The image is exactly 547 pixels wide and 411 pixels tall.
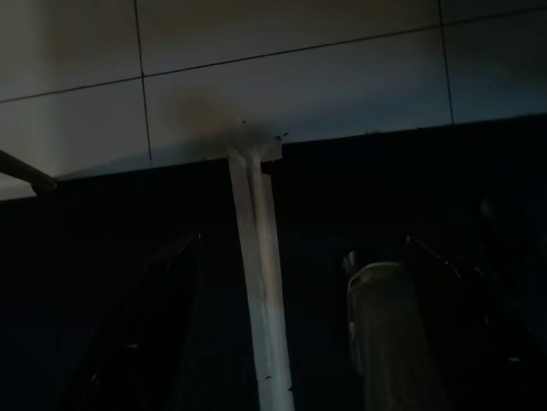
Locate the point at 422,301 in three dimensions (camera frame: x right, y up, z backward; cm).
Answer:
(4.3, -2.8, -10.1)

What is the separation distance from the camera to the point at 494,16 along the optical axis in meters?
0.58

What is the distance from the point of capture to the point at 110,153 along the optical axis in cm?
67.0

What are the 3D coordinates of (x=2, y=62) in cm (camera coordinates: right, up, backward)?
(-55.4, 29.3, -69.8)

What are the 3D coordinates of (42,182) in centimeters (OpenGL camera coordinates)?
(-44.2, 4.5, -64.9)

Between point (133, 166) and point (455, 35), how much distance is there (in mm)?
625

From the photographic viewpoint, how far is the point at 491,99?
578mm

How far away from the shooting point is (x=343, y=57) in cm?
61.5

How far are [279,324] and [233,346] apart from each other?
9.7 centimetres

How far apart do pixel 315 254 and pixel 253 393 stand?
28.2 centimetres

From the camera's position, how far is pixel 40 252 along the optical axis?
0.69 metres

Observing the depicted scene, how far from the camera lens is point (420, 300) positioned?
0.10 meters

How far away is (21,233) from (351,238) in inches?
25.49

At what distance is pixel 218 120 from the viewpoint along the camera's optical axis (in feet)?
2.12

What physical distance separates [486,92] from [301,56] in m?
0.32

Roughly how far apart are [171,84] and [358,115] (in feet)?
1.17

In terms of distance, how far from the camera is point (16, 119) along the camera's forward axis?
0.69 metres

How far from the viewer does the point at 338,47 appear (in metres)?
0.62
